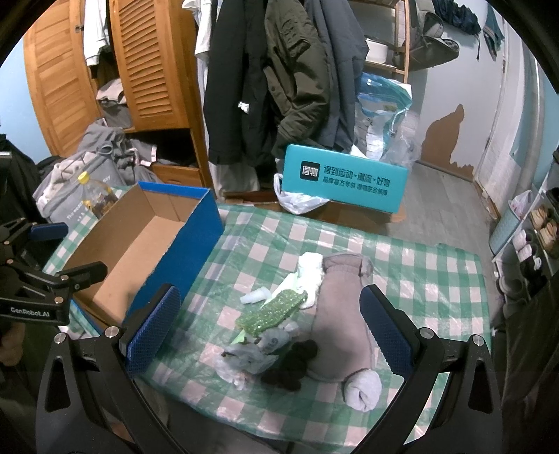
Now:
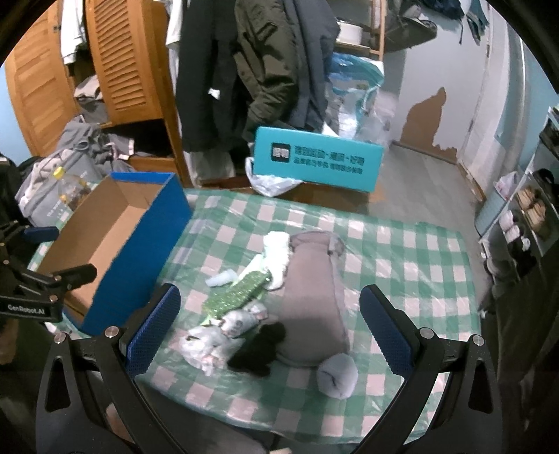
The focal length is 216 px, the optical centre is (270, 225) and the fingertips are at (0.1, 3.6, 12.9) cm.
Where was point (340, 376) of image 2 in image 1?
[365, 390]
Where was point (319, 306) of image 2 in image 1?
[348, 324]
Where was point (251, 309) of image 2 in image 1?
[285, 327]
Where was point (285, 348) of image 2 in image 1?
[315, 364]
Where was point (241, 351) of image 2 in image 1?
[274, 367]
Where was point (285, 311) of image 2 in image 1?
[317, 329]
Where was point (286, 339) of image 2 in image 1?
[317, 356]
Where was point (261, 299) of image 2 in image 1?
[294, 318]
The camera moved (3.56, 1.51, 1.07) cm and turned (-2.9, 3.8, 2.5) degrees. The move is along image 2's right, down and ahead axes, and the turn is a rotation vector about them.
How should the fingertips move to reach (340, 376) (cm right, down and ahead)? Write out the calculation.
In image 1: (365, 390)
Lens distortion: too large to triangulate
Estimated depth ~ 20.5 cm
Right of the camera ~ 8.4 cm
Down from the camera ~ 18.3 cm
From the fingertips = (right, down, depth) - fingertips = (8.4, 18.3, 20.5) - (0.1, 3.6, 12.9) = (8.3, 14.7, 7.6) cm
Would the fingertips close on that exact spot? no
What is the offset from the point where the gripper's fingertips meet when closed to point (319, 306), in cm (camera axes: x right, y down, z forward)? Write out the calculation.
In image 1: (348, 324)
Lens distortion: too large to triangulate
Estimated depth ~ 28.4 cm
Right of the camera ~ 6.8 cm
Down from the camera ~ 11.3 cm
From the fingertips = (right, down, depth) - fingertips = (6.8, 11.3, 28.4) - (0.1, 3.6, 12.9) = (6.7, 7.7, 15.5) cm
Would the fingertips close on that exact spot? no
